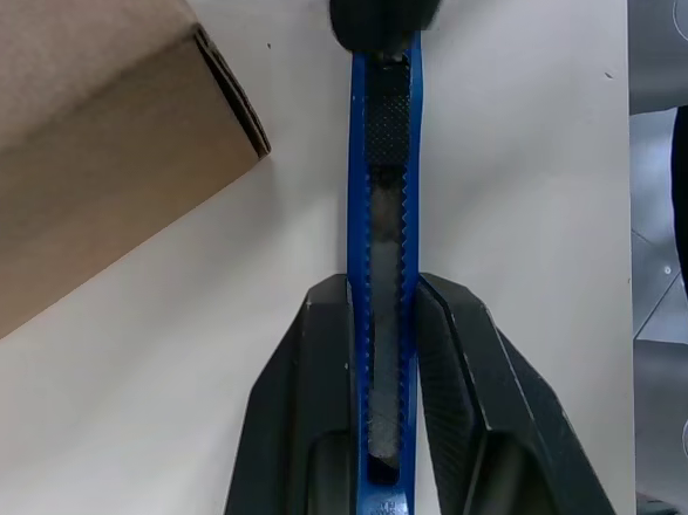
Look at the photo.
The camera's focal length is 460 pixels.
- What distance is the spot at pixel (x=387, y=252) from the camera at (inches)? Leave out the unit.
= 3.8
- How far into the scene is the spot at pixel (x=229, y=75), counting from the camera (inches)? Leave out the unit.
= 2.6
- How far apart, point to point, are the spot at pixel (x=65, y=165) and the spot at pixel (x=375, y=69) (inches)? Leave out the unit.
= 2.5
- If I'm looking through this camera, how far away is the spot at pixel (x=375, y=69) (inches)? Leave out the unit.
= 3.8
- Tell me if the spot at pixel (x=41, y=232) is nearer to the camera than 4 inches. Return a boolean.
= true
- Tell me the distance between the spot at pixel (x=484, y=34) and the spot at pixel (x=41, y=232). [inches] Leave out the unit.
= 4.6
